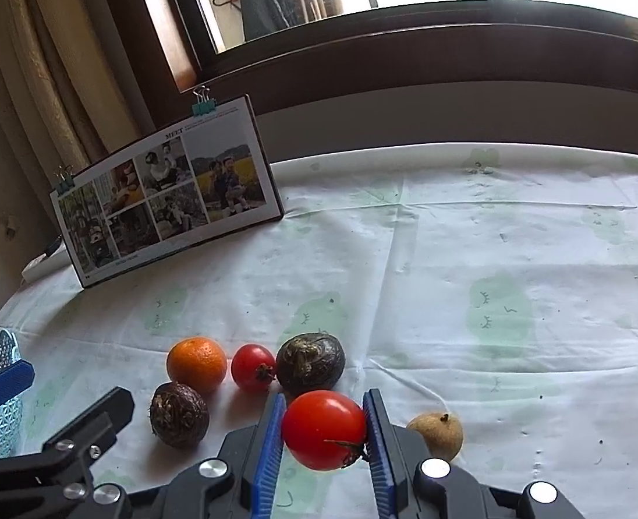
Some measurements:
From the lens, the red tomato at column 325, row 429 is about 3.9 inches away.
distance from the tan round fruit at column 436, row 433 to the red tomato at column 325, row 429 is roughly 2.4 inches
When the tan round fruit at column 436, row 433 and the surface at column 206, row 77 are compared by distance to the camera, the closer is the tan round fruit at column 436, row 433.
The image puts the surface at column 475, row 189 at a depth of 13.0 inches.
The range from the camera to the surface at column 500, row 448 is 5.3 inches.
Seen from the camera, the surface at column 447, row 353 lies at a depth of 7.4 inches.
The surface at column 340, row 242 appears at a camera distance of 12.3 inches.
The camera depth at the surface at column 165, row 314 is 11.8 inches.
